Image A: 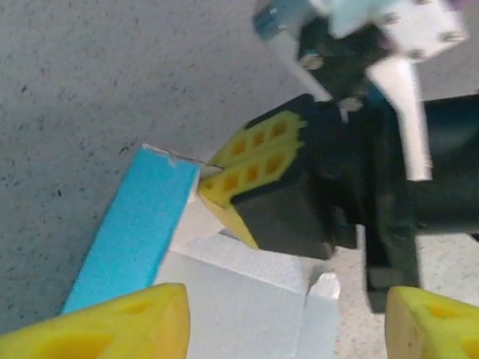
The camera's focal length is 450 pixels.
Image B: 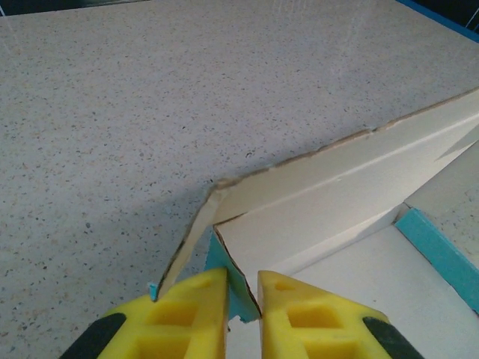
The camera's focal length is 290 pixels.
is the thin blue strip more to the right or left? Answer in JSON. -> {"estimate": "right"}
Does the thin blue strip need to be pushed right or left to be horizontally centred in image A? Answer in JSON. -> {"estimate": "right"}
